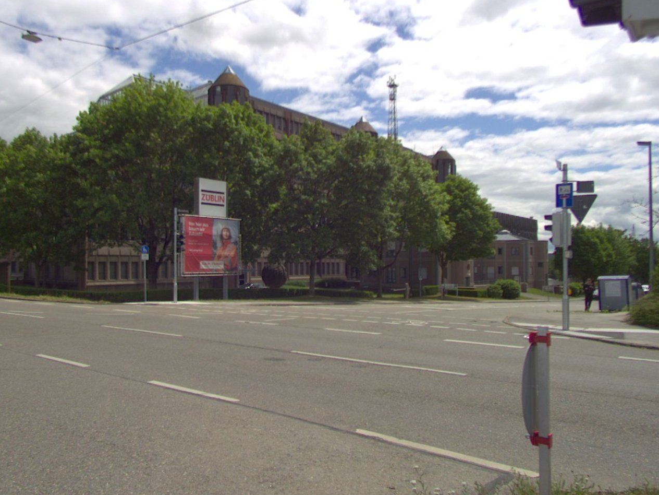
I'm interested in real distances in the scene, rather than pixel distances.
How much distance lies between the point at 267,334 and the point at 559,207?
28.6 feet

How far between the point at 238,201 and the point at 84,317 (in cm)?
1796

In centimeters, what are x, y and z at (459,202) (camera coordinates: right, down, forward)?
(1103, -374, 4699)

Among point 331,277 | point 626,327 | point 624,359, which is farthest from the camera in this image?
point 331,277

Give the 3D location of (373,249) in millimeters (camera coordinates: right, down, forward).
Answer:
(3188, 155, 40296)

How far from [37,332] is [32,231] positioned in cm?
3036

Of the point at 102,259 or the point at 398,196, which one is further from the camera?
the point at 102,259

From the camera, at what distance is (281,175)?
3162 cm

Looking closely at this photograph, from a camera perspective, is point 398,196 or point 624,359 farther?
point 398,196

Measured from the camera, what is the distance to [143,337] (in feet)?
34.7

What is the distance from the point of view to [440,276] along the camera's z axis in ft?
182

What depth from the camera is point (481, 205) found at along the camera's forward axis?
158 feet

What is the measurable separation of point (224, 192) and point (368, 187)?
850 centimetres

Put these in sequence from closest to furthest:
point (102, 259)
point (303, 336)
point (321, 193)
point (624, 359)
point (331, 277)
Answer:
point (624, 359) < point (303, 336) < point (321, 193) < point (102, 259) < point (331, 277)

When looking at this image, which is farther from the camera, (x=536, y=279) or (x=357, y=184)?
(x=536, y=279)

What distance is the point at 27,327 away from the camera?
39.4 ft

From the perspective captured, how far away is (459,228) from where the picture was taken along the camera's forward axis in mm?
46944

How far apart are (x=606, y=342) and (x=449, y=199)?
94.9 feet

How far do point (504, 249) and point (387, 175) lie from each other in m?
53.5

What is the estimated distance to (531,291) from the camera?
74531 millimetres

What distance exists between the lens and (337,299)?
33.8 meters

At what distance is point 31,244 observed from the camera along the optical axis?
34.5 m

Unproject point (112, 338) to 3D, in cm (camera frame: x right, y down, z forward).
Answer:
(-453, 185, 1038)
